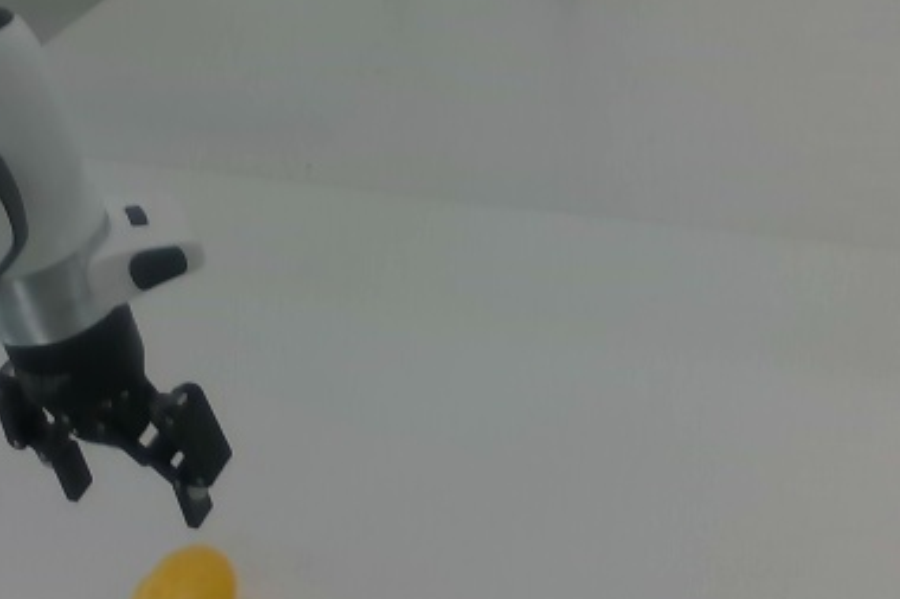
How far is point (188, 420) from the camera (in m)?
0.816
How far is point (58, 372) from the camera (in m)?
0.794
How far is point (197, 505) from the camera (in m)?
0.866
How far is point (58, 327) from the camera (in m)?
0.767
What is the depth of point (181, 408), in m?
0.813
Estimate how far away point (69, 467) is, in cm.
91.2
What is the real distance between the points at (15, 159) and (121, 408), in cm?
18.5
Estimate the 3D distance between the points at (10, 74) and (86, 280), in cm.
12.4
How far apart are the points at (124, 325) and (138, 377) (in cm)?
3.5
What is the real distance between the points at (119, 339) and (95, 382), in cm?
2.7
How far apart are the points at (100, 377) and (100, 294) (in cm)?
5.7
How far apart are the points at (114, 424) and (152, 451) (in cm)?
2.7
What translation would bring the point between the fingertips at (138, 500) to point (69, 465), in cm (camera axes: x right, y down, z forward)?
-4.4, -2.2, 0.6
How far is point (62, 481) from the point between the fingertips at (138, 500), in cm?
5.0
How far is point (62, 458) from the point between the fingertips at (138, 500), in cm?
5.5
